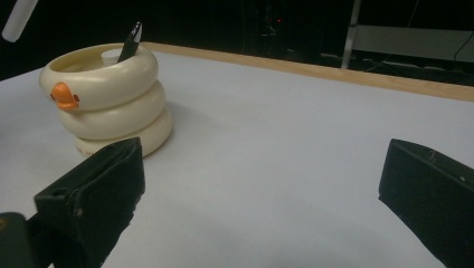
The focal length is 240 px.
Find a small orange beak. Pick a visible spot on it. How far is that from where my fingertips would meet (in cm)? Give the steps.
Where the fingertips would meet: pixel (255, 148), depth: about 11.2 cm
Small orange beak: pixel (66, 101), depth: about 18.9 cm
Ahead = object depth - fingertip depth = 18.9 - 11.2 = 7.7 cm
Right of the fingertips: about -14.2 cm
Down from the fingertips: about -3.2 cm
Straight-line distance = sqrt(ahead^2 + right^2 + down^2) = sqrt(7.7^2 + (-14.2)^2 + (-3.2)^2) = 16.5 cm
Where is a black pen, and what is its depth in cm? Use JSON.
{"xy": [131, 46], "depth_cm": 21.0}
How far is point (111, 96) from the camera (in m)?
0.201
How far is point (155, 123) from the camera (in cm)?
24.8
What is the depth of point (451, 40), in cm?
128.1
